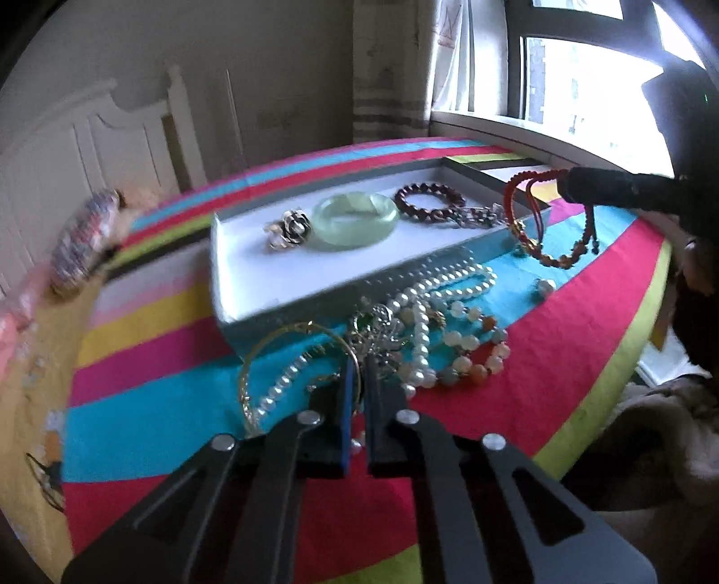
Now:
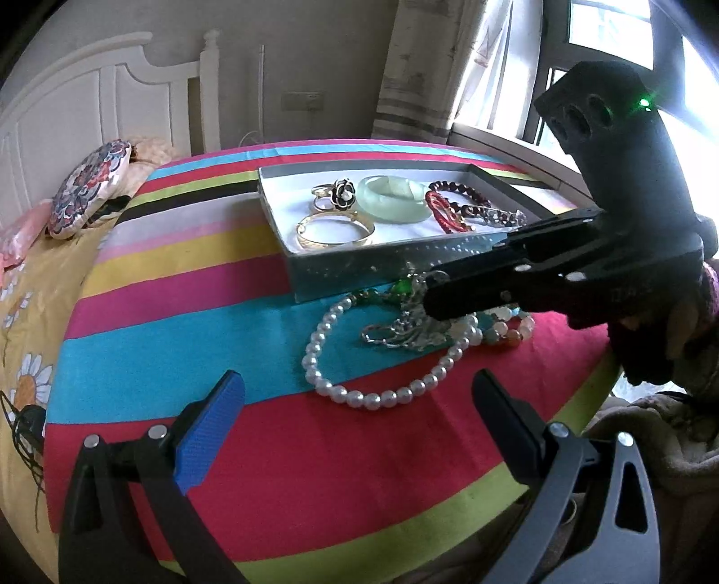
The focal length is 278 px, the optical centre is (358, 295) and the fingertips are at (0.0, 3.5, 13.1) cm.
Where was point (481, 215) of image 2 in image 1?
[452, 217]
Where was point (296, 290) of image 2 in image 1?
[239, 352]
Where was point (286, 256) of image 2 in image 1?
[218, 324]
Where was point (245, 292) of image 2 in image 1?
[203, 354]
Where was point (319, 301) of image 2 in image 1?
[267, 358]
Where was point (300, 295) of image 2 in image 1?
[245, 356]
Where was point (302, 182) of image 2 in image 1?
[260, 217]
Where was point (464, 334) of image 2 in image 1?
[409, 380]
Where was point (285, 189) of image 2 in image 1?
[242, 230]
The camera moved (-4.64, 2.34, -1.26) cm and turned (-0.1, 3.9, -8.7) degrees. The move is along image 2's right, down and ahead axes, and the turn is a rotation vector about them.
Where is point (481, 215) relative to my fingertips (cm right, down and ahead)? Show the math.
Same point in image 1: (452, 217)
Lens distortion: too large to triangulate
Depth by eye: about 25.6 cm
Right of the camera: about 12.6 cm
Down from the camera: about -8.2 cm
Offset = (right, down, depth) - fingertips = (12.6, -8.2, 25.6) - (0.0, 3.5, 13.1) = (12.6, -11.7, 12.5) cm
Between the fingers? no
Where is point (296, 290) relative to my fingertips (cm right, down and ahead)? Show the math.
Same point in image 1: (239, 352)
Lens distortion: too large to triangulate
Depth by eye: about 15.1 cm
Right of the camera = (x - centre x) * depth / focal length = (296 - 358) * 15.1 / 278 = -3.4 cm
Down from the camera = (y - centre y) * depth / focal length = (290 - 295) * 15.1 / 278 = -0.3 cm
Offset = (right, down, depth) - fingertips = (-3.4, -0.3, 15.1) - (0.0, 3.5, 13.1) = (-3.4, -3.8, 2.0) cm
Between the fingers? no
